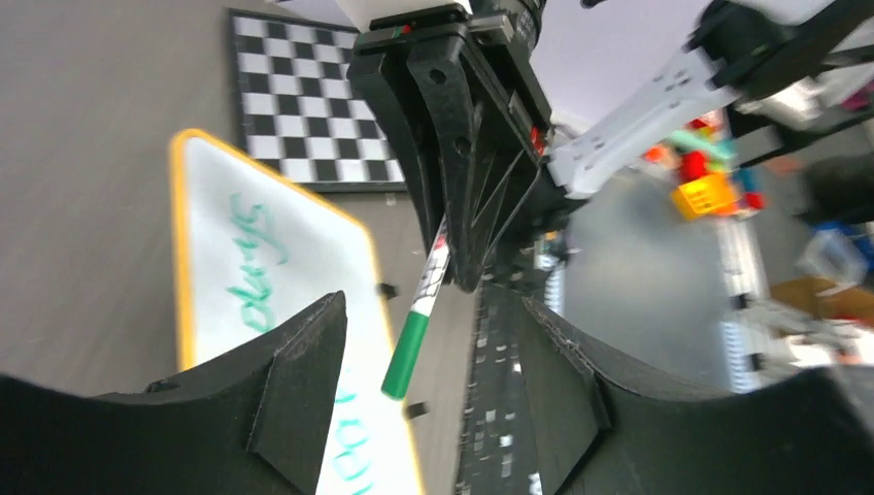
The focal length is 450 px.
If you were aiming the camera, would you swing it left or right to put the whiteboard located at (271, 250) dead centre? Left.
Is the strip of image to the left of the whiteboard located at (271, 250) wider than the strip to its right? No.
